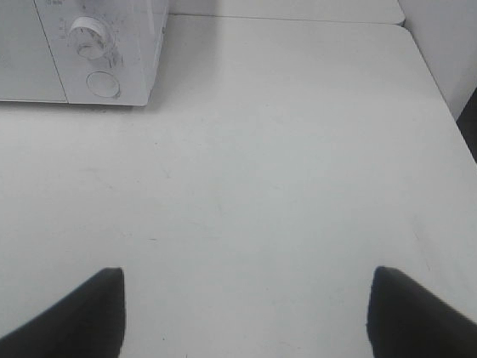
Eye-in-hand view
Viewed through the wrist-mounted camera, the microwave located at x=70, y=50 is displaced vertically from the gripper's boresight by five centimetres up.
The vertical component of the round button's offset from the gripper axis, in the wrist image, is one centimetre up.
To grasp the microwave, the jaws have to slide left.
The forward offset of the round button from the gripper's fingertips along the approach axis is thirty-nine centimetres.
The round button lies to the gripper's left.
